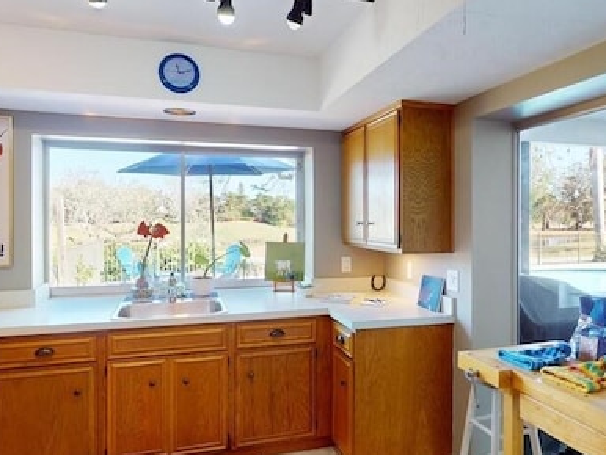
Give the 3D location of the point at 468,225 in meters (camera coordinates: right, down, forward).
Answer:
(0.92, -0.01, 2.58)

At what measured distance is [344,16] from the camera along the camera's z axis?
7.67ft

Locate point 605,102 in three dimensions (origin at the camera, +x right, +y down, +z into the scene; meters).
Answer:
(1.35, -0.56, 2.03)

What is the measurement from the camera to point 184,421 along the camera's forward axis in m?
2.82

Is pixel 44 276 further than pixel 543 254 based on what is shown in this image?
Yes

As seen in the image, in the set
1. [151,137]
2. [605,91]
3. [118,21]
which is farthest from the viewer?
[151,137]

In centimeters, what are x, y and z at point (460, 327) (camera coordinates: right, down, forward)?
(89, 56, 263)

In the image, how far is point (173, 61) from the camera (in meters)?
2.75

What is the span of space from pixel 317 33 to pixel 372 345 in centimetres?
171

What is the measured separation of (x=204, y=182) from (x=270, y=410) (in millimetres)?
1662

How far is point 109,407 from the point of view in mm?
2721

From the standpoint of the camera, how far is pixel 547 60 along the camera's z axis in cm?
195

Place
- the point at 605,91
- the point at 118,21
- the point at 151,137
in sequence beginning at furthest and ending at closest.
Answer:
the point at 151,137
the point at 118,21
the point at 605,91

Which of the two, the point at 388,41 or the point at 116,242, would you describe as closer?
the point at 388,41

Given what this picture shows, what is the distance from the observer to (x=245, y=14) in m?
2.40

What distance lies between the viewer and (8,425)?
264 cm

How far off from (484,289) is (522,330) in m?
0.36

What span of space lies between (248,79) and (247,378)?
5.75 ft

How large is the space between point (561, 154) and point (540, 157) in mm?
145

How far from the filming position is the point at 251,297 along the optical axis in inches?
134

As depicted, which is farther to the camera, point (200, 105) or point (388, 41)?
point (200, 105)

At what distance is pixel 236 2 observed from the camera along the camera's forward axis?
227 cm

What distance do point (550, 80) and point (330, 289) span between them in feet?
6.86
